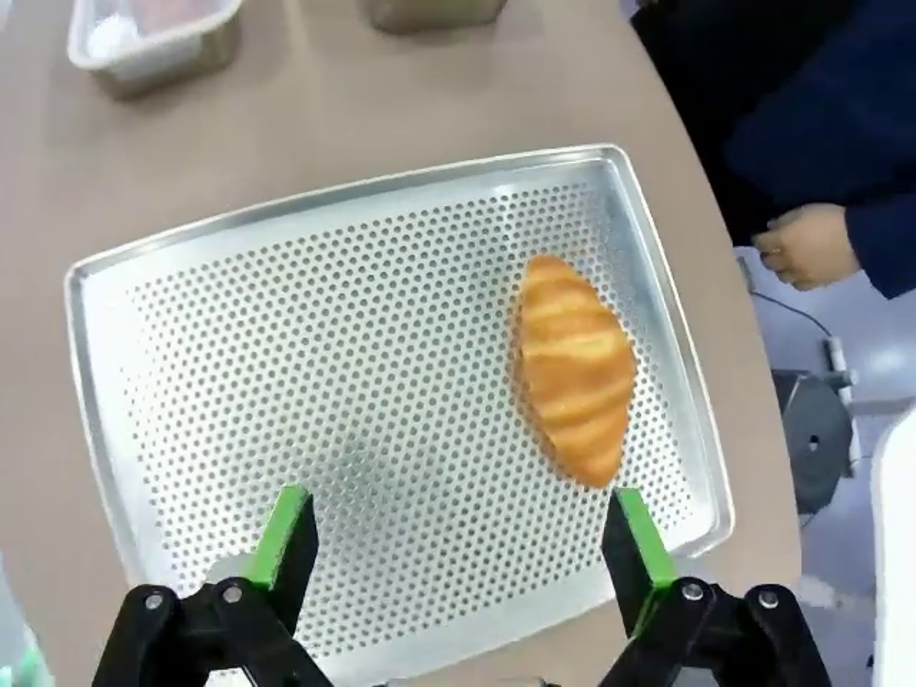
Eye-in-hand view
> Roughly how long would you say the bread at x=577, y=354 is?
I make the bread at x=577, y=354 about 5.0 inches.
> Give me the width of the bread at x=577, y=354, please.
Somewhere near 2.7 inches.
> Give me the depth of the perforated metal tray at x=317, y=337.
The perforated metal tray at x=317, y=337 sits about 12.1 inches away.
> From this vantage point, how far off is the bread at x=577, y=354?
The camera is 11.3 inches from the bread at x=577, y=354.
